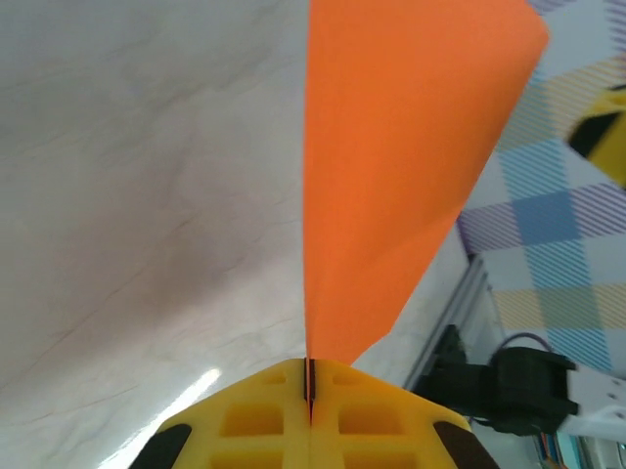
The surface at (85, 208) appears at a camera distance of 0.22 metres.
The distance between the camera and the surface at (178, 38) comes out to 0.28 metres.
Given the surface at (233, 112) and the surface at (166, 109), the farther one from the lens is the surface at (233, 112).
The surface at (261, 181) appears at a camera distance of 0.33 metres.
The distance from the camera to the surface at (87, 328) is 0.21 metres.
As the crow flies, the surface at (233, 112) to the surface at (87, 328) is 0.19 metres.
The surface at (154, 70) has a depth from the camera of 0.26 metres.
